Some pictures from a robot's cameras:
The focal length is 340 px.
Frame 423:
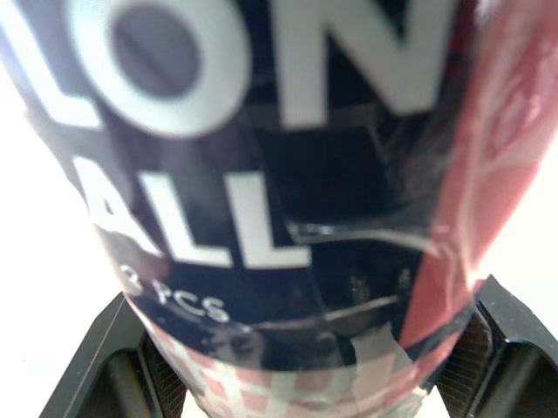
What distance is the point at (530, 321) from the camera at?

60mm

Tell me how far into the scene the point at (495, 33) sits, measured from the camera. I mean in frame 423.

33mm

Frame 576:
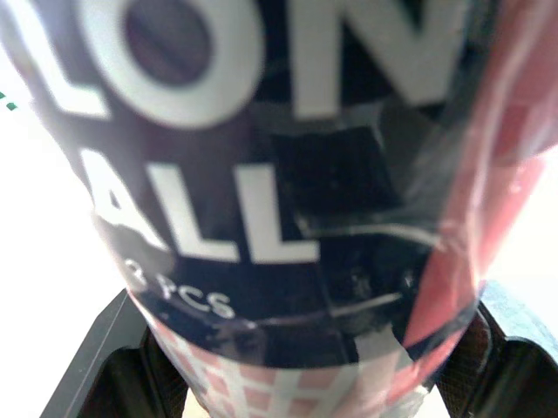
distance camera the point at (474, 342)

62mm

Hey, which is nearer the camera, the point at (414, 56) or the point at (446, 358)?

the point at (414, 56)

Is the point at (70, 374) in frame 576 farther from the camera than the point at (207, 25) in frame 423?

yes

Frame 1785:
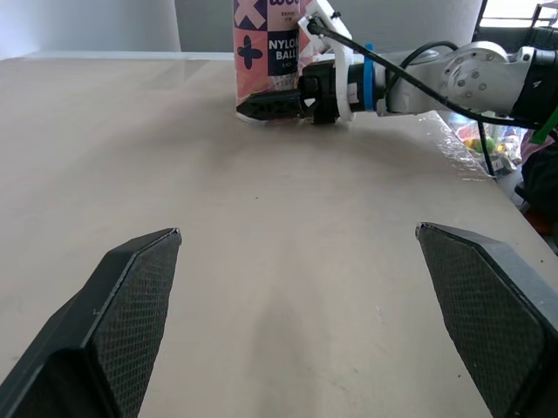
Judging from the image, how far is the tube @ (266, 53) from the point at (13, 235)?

271mm

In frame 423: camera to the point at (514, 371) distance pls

58mm

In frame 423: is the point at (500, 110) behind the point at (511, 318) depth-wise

no

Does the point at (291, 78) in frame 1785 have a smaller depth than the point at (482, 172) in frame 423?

no

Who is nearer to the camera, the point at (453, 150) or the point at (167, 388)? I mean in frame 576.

the point at (453, 150)

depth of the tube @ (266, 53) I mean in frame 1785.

348mm

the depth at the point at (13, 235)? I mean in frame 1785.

219mm

